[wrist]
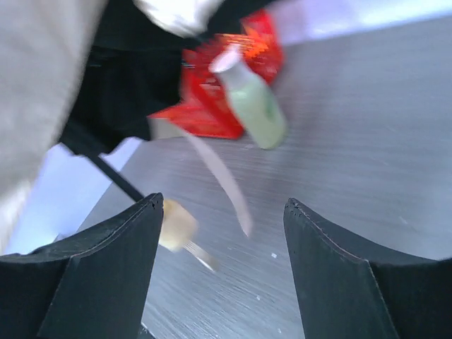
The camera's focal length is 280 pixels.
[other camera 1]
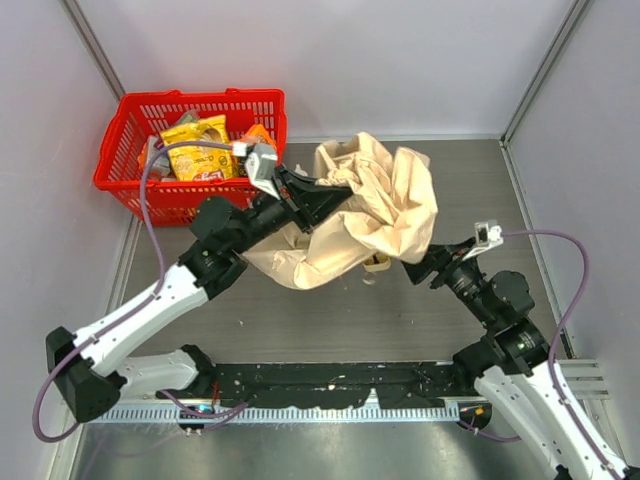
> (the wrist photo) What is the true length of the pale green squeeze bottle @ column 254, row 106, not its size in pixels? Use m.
~0.189 m.
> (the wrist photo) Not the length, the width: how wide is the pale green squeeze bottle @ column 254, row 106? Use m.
~0.073 m.
